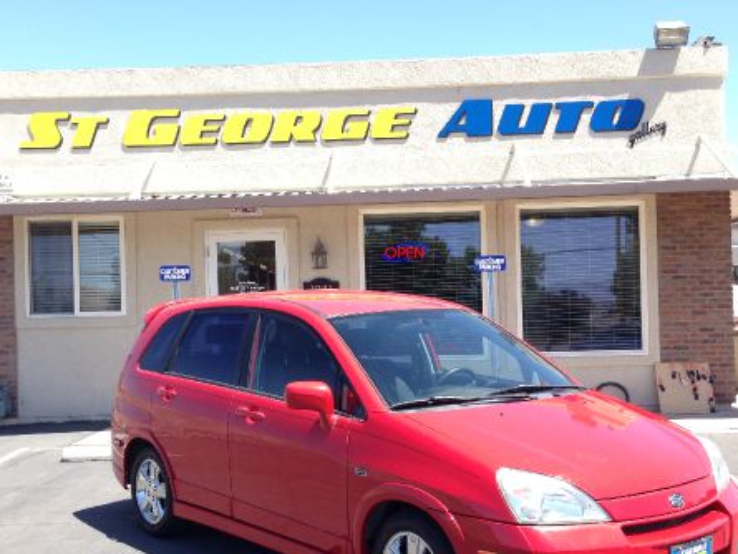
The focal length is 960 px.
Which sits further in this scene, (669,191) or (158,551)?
(669,191)

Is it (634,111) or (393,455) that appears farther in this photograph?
(634,111)

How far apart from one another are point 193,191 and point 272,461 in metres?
8.49

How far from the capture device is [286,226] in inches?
516

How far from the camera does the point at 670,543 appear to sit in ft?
13.8

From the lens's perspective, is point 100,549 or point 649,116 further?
point 649,116

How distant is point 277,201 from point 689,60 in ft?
19.2

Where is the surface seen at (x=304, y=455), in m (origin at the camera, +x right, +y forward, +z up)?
(-0.35, 5.13, -0.96)

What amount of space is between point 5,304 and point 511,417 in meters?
10.0

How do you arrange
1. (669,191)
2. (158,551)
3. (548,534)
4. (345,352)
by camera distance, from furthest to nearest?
(669,191) > (158,551) > (345,352) > (548,534)

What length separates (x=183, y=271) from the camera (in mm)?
10814

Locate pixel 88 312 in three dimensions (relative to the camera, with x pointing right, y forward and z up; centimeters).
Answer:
(-387, 1314, -49)

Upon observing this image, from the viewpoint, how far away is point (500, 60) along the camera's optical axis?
13.3m

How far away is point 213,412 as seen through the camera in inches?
234

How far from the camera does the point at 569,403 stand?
518 cm

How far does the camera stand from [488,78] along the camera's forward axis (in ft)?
43.6

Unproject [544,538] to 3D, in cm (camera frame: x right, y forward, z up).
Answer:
(75, 404, -111)

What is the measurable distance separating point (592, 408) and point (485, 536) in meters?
1.29

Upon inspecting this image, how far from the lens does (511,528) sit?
13.4ft

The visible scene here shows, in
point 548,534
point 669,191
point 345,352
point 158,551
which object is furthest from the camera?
point 669,191

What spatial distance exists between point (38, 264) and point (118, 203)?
207 centimetres

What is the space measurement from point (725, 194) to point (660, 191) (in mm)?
1493

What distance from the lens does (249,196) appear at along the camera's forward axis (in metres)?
11.8
